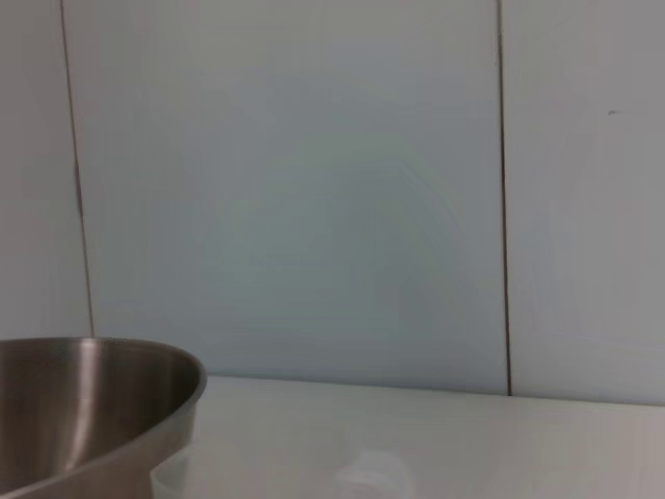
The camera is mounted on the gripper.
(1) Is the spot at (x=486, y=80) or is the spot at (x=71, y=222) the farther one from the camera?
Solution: The spot at (x=71, y=222).
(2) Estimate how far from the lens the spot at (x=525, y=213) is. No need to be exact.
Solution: 0.46 m.
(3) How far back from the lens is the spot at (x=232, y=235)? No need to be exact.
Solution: 0.56 m.
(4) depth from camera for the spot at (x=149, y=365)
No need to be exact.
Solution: 0.31 m.
